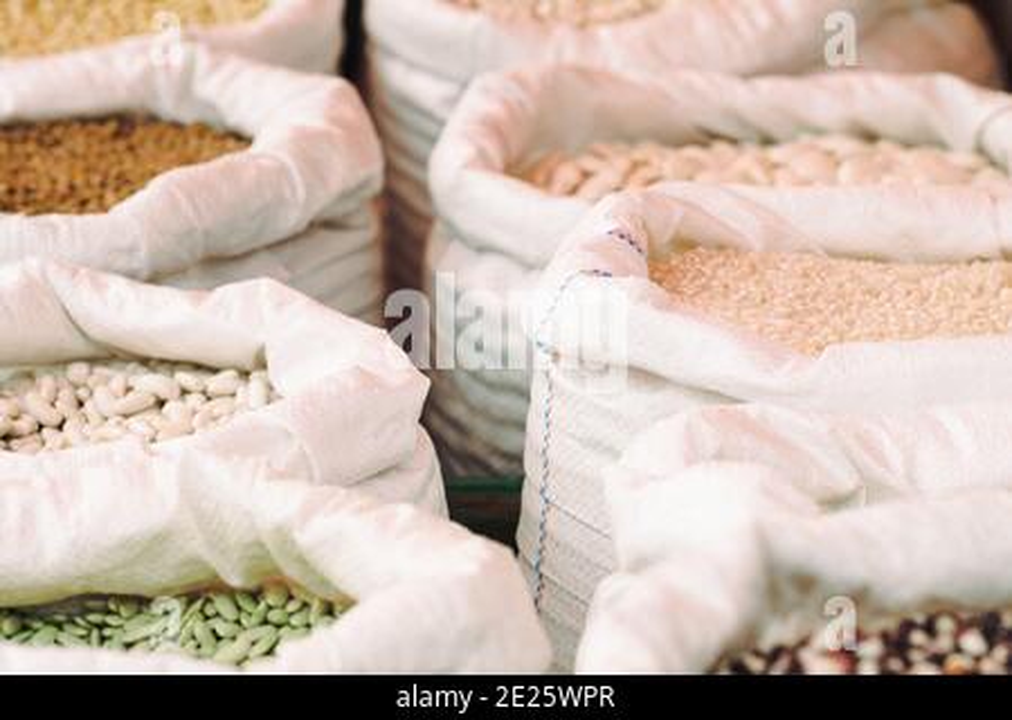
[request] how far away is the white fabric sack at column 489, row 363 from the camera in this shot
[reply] roughly 1.626 m
